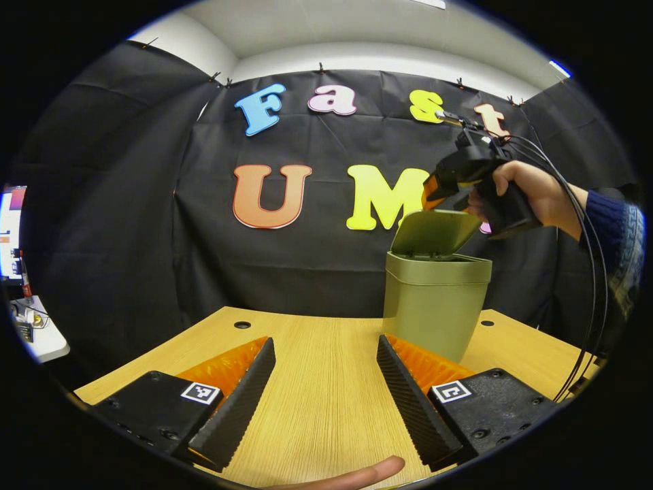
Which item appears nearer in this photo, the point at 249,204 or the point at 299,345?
the point at 299,345

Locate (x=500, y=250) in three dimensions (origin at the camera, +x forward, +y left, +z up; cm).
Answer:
(70.2, -73.3, -2.1)

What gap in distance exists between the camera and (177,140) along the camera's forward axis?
2.019ft

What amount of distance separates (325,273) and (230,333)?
0.39 m

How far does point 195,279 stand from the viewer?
0.73m

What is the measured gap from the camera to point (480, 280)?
0.995ft

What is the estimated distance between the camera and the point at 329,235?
0.77 m

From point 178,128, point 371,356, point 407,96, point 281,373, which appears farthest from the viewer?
point 407,96

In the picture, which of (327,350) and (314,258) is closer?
(327,350)

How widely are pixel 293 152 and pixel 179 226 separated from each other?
0.54 meters

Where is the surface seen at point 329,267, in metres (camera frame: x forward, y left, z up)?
(0.762, -0.011, -0.088)

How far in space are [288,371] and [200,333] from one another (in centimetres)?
29.2

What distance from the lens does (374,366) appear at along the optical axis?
0.40m

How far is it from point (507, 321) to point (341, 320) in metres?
0.62

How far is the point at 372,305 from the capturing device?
2.503 feet

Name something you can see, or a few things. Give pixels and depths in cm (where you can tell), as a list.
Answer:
- olive-green bin (438, 309): 31.7 cm
- wooden table (318, 408): 25.6 cm
- black cable (594, 272)

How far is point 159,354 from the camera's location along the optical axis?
31.8cm

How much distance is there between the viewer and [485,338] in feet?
1.47
